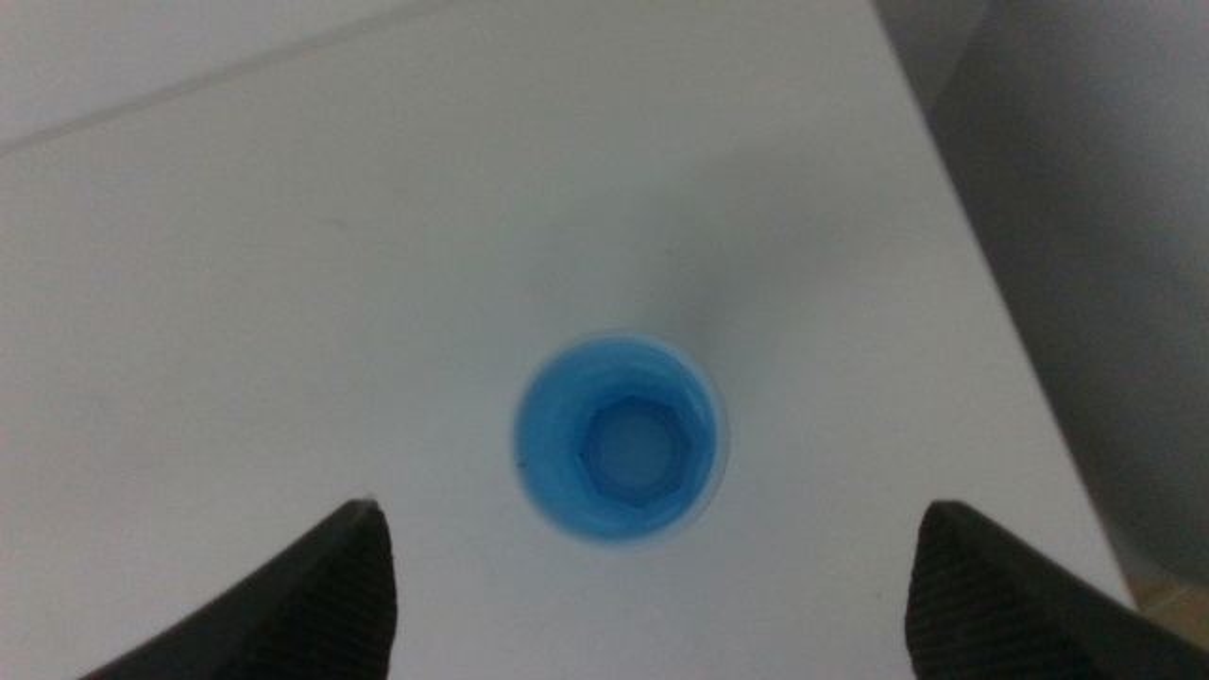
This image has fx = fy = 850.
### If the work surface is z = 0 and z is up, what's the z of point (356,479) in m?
approximately 0.000 m

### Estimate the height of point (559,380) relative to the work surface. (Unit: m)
approximately 0.070 m

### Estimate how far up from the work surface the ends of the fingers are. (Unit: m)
approximately 0.227 m

